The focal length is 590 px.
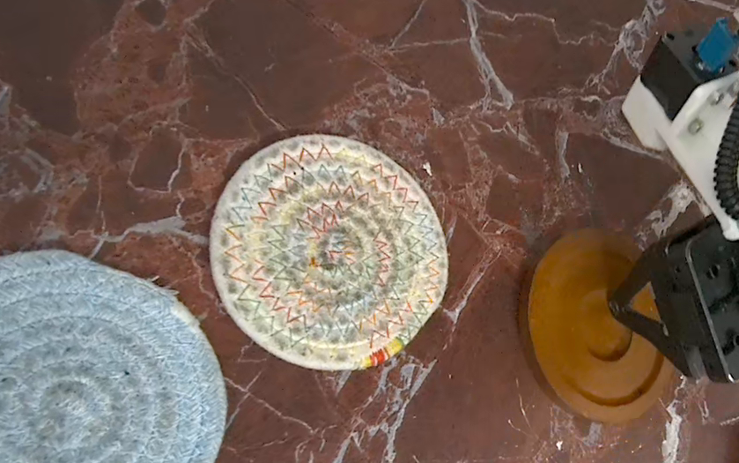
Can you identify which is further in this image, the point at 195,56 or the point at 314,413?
the point at 195,56

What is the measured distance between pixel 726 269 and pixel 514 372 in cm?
12.2

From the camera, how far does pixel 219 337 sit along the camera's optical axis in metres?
0.28

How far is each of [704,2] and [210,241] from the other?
1.306 feet

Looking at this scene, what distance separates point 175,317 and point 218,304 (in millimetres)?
18

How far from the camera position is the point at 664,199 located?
0.37 metres

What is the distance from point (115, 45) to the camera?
0.992 feet

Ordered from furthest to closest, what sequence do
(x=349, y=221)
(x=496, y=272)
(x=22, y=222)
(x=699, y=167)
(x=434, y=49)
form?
(x=434, y=49)
(x=496, y=272)
(x=349, y=221)
(x=22, y=222)
(x=699, y=167)

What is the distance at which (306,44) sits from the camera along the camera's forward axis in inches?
12.91

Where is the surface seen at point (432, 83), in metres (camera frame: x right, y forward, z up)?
(0.037, 0.342, 0.075)

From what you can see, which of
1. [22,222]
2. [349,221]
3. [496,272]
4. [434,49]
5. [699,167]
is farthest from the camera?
[434,49]

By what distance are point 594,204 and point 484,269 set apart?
0.298 feet

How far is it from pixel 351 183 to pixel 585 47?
191 mm

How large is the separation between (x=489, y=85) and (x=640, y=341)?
6.54 inches

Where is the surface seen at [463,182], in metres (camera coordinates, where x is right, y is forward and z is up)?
(0.053, 0.332, 0.025)

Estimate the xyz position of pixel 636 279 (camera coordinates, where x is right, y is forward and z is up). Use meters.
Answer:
(0.135, 0.282, -0.021)

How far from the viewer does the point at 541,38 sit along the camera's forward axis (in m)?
0.38

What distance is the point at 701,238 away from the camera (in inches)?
9.31

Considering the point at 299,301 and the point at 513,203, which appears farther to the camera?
the point at 513,203

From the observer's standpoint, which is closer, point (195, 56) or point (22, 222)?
point (22, 222)

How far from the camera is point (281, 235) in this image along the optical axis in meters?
0.29

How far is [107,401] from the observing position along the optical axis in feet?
0.84

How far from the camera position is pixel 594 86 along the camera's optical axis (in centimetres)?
38.0
